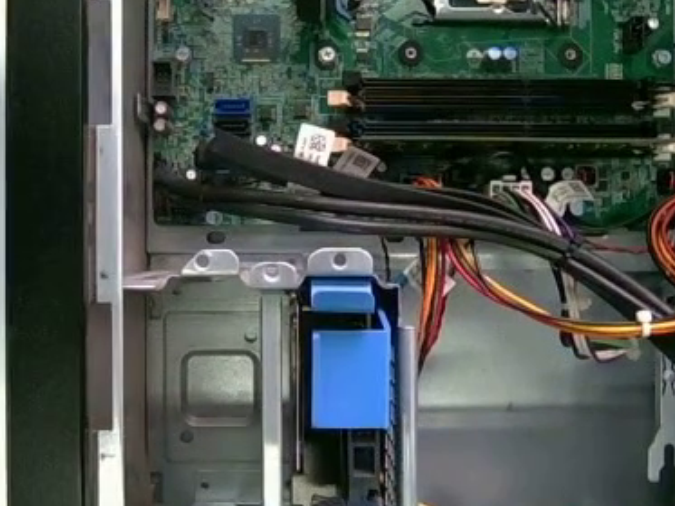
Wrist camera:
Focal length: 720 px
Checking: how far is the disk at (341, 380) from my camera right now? about 18.9 cm
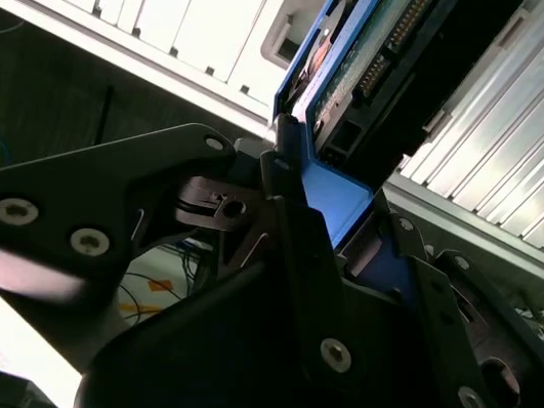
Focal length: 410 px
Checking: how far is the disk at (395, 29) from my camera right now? about 11.3 cm
